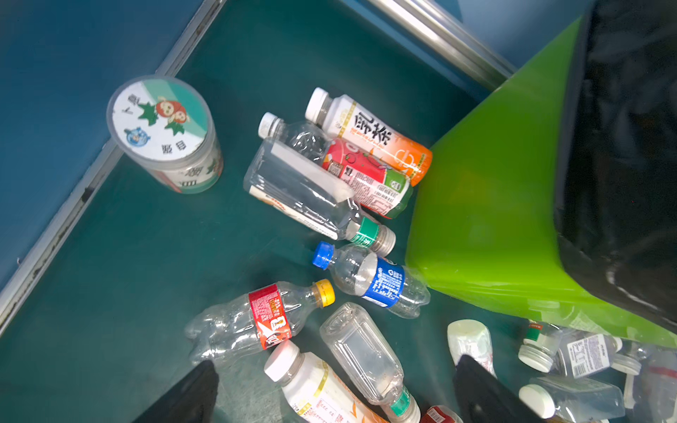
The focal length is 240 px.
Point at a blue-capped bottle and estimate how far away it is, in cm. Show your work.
Pixel: (367, 276)
Edges: (315, 251), (427, 303)
Apparent size = √((427 - 315)² + (303 - 251)²) = 123 px
True size ≈ 15.4 cm
Depth = focal length · true size / apparent size = 240 · 15.4 / 123 = 30.0 cm
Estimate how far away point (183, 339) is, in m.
0.270
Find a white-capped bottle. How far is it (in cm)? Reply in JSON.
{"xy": [321, 398], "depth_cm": 24.9}
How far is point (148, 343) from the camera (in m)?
0.260
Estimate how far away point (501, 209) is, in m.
0.222
